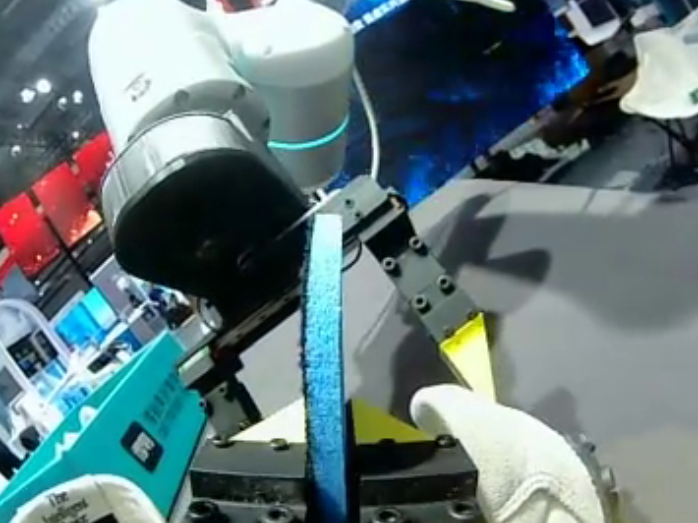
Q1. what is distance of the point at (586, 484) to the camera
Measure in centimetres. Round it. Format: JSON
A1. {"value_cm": 8}

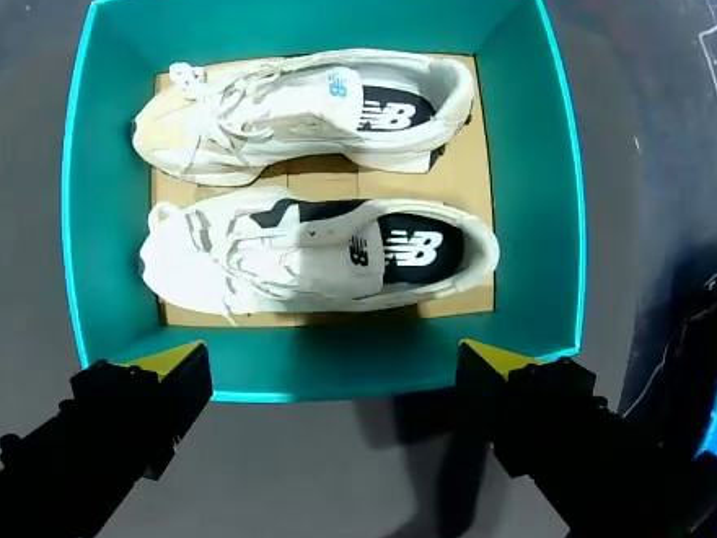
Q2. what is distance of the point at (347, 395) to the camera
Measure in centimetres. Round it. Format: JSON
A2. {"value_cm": 21}

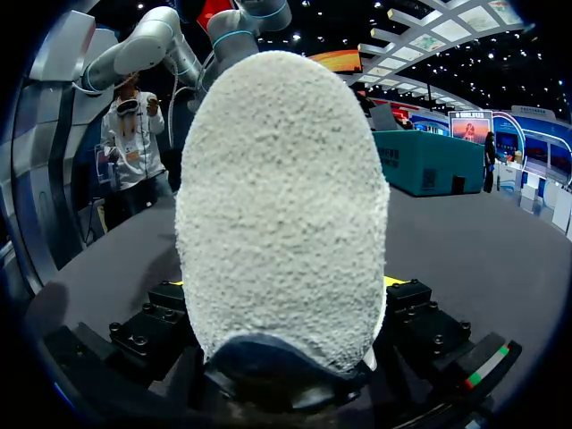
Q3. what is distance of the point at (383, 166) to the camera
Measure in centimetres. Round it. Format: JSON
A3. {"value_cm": 47}

